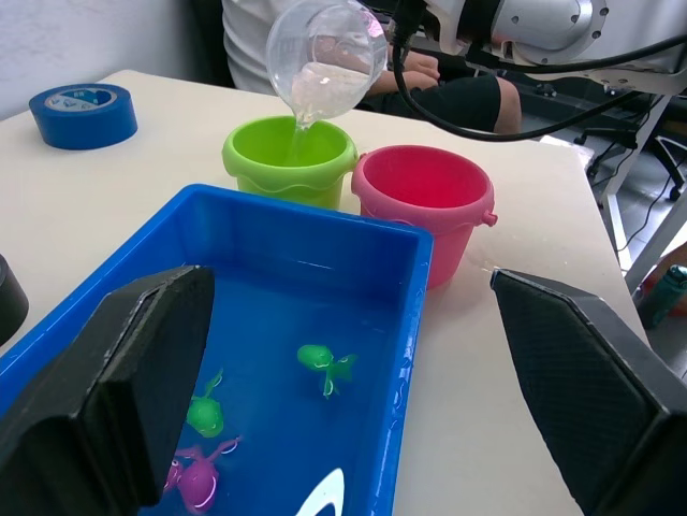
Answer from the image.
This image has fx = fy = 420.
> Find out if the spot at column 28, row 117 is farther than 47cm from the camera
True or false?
true
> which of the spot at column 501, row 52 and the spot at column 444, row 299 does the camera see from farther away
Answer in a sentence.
Between the spot at column 444, row 299 and the spot at column 501, row 52, the one that lies farther from the camera is the spot at column 444, row 299.
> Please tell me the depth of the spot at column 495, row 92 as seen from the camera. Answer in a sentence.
The spot at column 495, row 92 sits 90.3cm from the camera.
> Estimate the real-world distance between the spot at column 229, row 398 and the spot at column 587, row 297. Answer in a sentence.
The 3D distance between the spot at column 229, row 398 and the spot at column 587, row 297 comes to 23.0cm.
